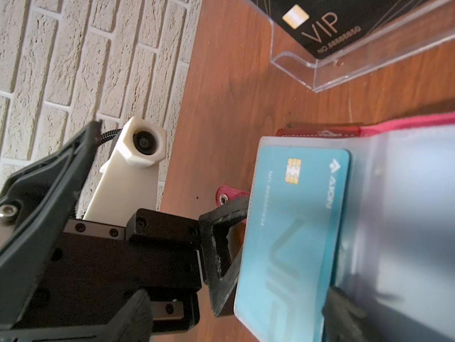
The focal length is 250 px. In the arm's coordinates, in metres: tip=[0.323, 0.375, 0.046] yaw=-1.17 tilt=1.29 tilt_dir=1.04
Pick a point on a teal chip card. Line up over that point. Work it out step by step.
Teal chip card: pixel (293, 252)
Going straight down, the gripper lands at: (287, 301)
Gap right in the image ≈ 0.006 m
Gap up in the image ≈ 0.018 m
Image right, in the arm's axes = (cos(yaw), sin(yaw)) = (cos(-1.17), sin(-1.17)) = (0.390, -0.921)
Image up, in the arm's axes = (-sin(yaw), cos(yaw)) = (0.921, 0.390)
Move = gap right · image right + gap up · image up = 0.006 · (0.390, -0.921) + 0.018 · (0.921, 0.390) = (0.019, 0.001) m
Target = tip + move = (0.323, 0.375) + (0.019, 0.001) = (0.342, 0.376) m
Distance to move = √(0.019² + 0.001²) = 0.019 m
Lined up already (within 0.02 m)? 0.019 < 0.02, so yes
